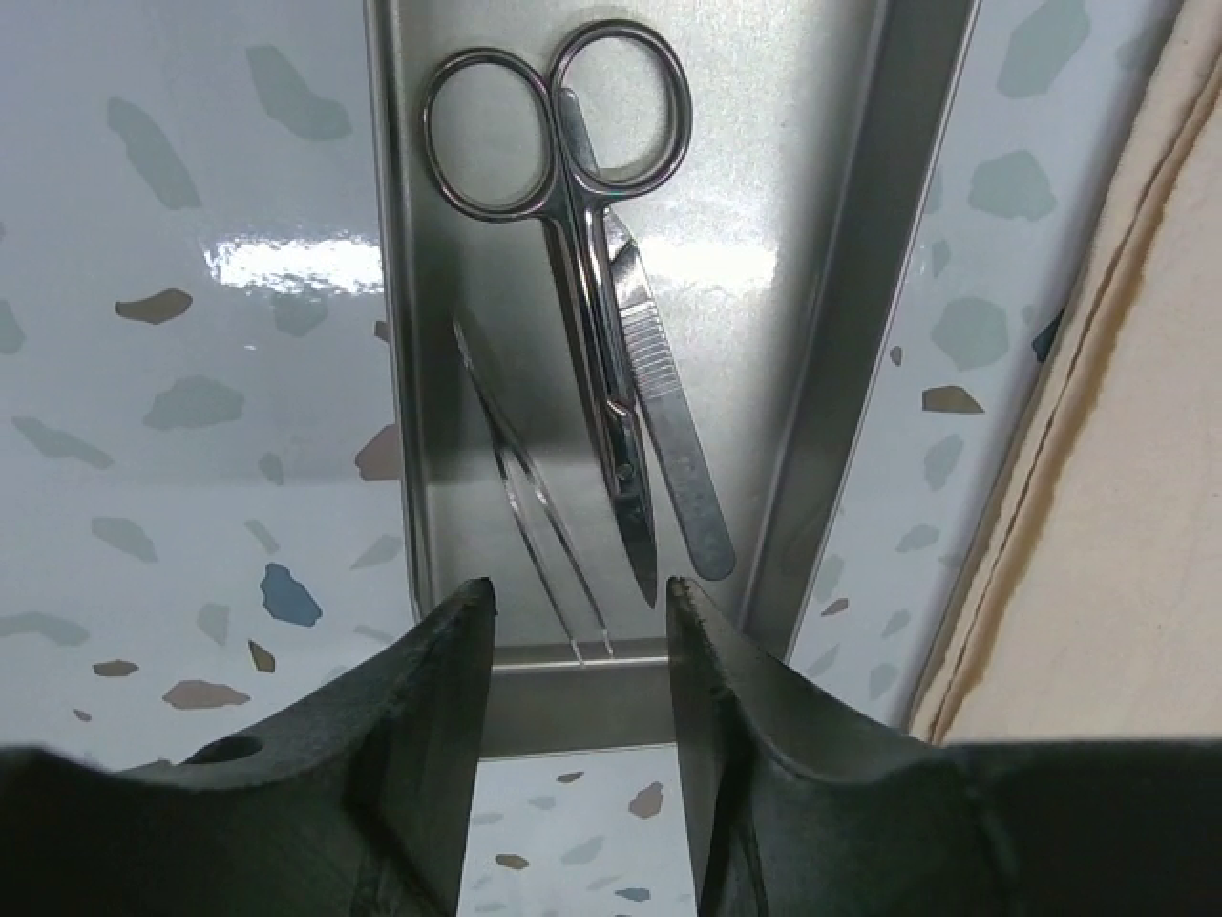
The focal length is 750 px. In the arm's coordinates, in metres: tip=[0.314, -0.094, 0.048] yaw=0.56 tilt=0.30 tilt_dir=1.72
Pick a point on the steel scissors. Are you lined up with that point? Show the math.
Steel scissors: at (575, 268)
Where the gripper would land: (568, 484)
Gap right in the picture: about 0.002 m
Gap up in the picture: about 0.053 m
Picture right, in the arm's axes = (cos(yaw), sin(yaw)) = (cos(0.56), sin(0.56)) = (0.847, 0.531)
Picture up, in the arm's axes = (-sin(yaw), cos(yaw)) = (-0.531, 0.847)
Move = gap right * picture right + gap up * picture up = 0.002 * (0.847, 0.531) + 0.053 * (-0.531, 0.847) = (-0.026, 0.046) m
Goal = tip + move = (0.314, -0.094) + (-0.026, 0.046) = (0.288, -0.048) m
Distance to move = sqrt((-0.026)^2 + 0.046^2) = 0.053 m
Lined up (within 0.02 m)? 0.053 >= 0.02, so no
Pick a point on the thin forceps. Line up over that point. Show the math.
Thin forceps: at (495, 417)
Where the gripper would land: (568, 484)
Gap right in the picture: about -0.016 m
Gap up in the picture: about 0.020 m
Picture right, in the arm's axes = (cos(yaw), sin(yaw)) = (cos(0.56), sin(0.56)) = (0.847, 0.531)
Picture up, in the arm's axes = (-sin(yaw), cos(yaw)) = (-0.531, 0.847)
Move = gap right * picture right + gap up * picture up = -0.016 * (0.847, 0.531) + 0.020 * (-0.531, 0.847) = (-0.024, 0.008) m
Goal = tip + move = (0.314, -0.094) + (-0.024, 0.008) = (0.290, -0.086) m
Distance to move = sqrt((-0.024)^2 + 0.008^2) = 0.025 m
Lined up to begin with (within 0.02 m)? 0.025 >= 0.02, so no
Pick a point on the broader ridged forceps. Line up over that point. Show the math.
Broader ridged forceps: at (669, 449)
Where the gripper would land: (568, 484)
Gap right in the picture: about 0.024 m
Gap up in the picture: about 0.008 m
Picture right, in the arm's axes = (cos(yaw), sin(yaw)) = (cos(0.56), sin(0.56)) = (0.847, 0.531)
Picture up, in the arm's axes = (-sin(yaw), cos(yaw)) = (-0.531, 0.847)
Move = gap right * picture right + gap up * picture up = 0.024 * (0.847, 0.531) + 0.008 * (-0.531, 0.847) = (0.016, 0.020) m
Goal = tip + move = (0.314, -0.094) + (0.016, 0.020) = (0.330, -0.074) m
Distance to move = sqrt(0.016^2 + 0.020^2) = 0.026 m
Lined up to begin with (within 0.02 m)? 0.026 >= 0.02, so no
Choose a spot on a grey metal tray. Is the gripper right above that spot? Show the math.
Grey metal tray: at (869, 287)
Where the gripper would land: (568, 484)
Gap right in the picture: about 0.059 m
Gap up in the picture: about 0.051 m
Picture right, in the arm's axes = (cos(yaw), sin(yaw)) = (cos(0.56), sin(0.56)) = (0.847, 0.531)
Picture up, in the arm's axes = (-sin(yaw), cos(yaw)) = (-0.531, 0.847)
Move = gap right * picture right + gap up * picture up = 0.059 * (0.847, 0.531) + 0.051 * (-0.531, 0.847) = (0.023, 0.075) m
Goal = tip + move = (0.314, -0.094) + (0.023, 0.075) = (0.337, -0.019) m
Distance to move = sqrt(0.023^2 + 0.075^2) = 0.078 m
Lined up (within 0.02 m)? 0.078 >= 0.02, so no
